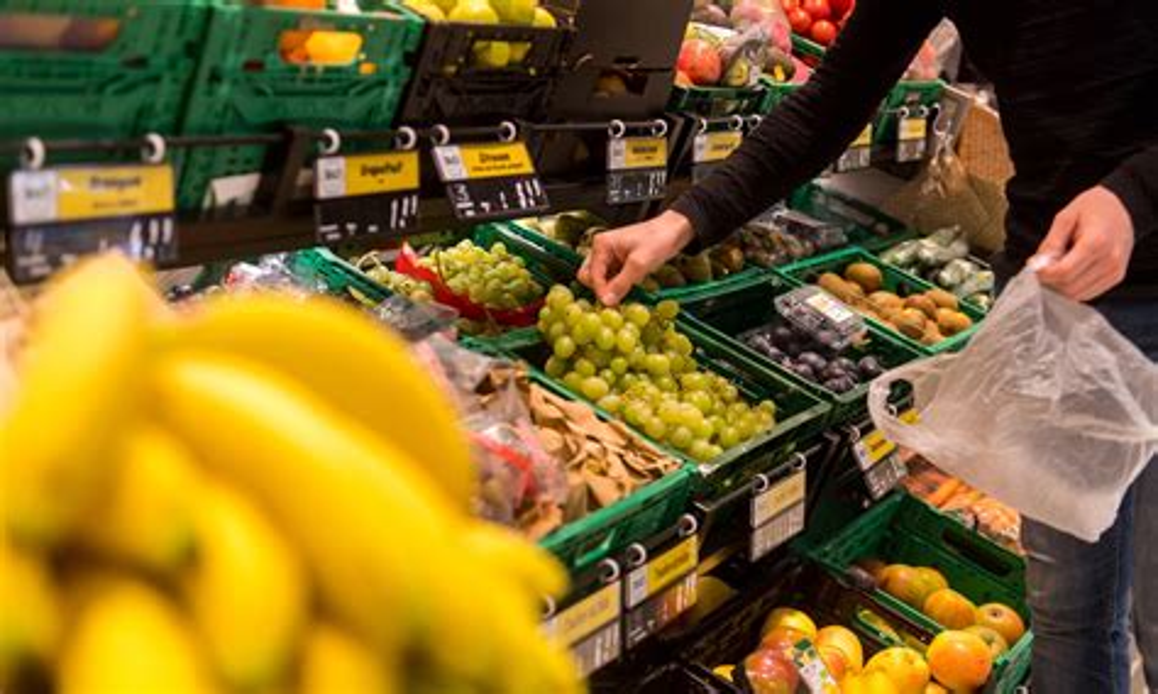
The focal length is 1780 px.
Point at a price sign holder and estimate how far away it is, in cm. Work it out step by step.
Location: (660, 582)
Edge pixels: (626, 646), (695, 519)
Apparent span = √((695 − 626)² + (646 − 519)²) = 145 px
Actual span ≈ 18.7 cm
Depth = focal length × actual span / apparent span = 1780 × 18.7 / 145 = 229.6 cm
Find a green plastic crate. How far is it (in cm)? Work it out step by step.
Location: (751, 387)
Edge pixels: (514, 345), (812, 441)
Apparent span = √((812 − 514)² + (441 − 345)²) = 313 px
Actual span ≈ 46.3 cm
Depth = focal length × actual span / apparent span = 1780 × 46.3 / 313 = 263.3 cm
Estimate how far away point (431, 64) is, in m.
2.231
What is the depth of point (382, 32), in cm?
214.8
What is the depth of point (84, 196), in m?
1.902
